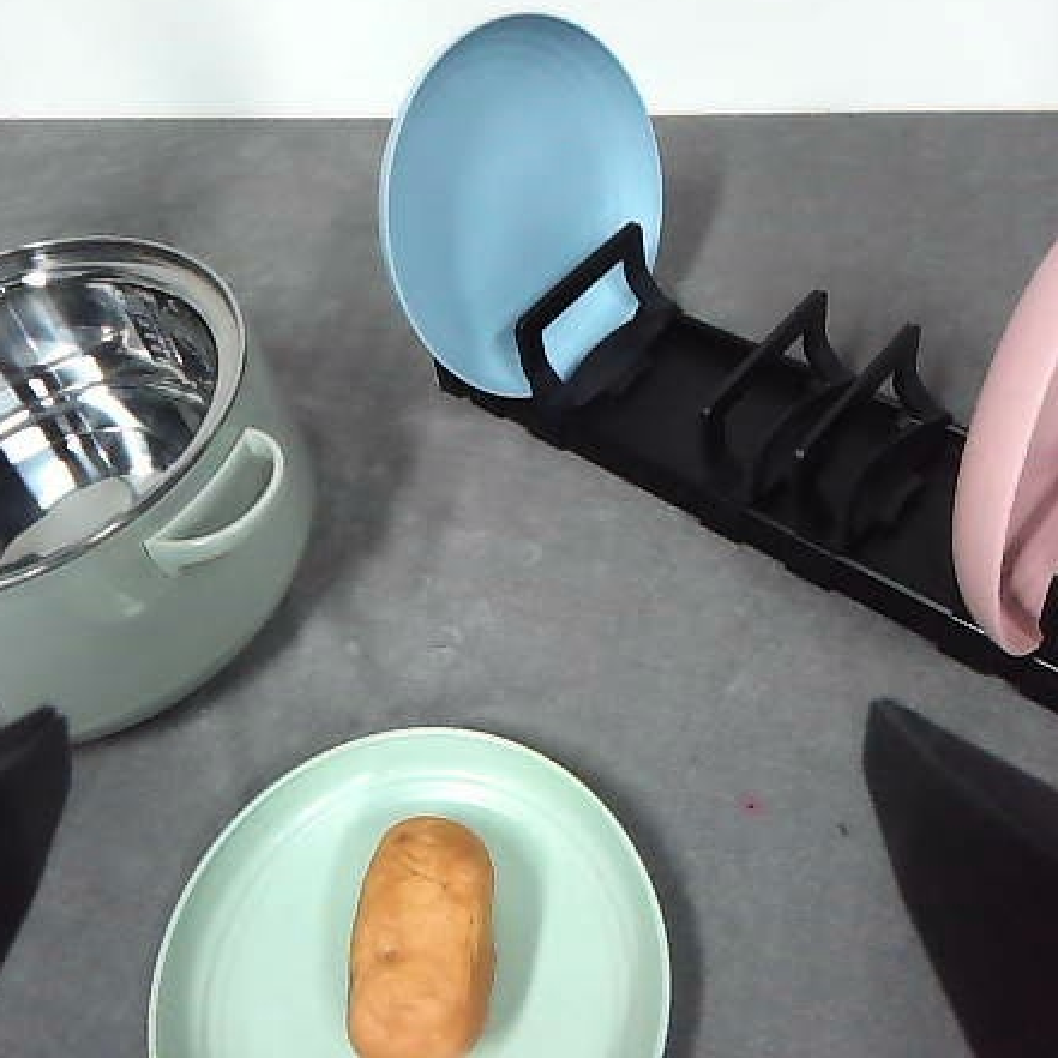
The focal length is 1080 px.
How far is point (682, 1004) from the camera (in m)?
0.414
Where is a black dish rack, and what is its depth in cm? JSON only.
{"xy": [807, 447], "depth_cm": 48.5}
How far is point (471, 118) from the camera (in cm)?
57.0
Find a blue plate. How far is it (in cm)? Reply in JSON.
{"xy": [519, 171], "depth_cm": 60.2}
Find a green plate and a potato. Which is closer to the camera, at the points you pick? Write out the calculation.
Green plate: pixel (243, 927), depth ~ 44.8 cm
Potato: pixel (421, 936), depth ~ 39.1 cm
Comparison: 39.1 < 44.8
Answer: potato
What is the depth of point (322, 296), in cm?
73.7
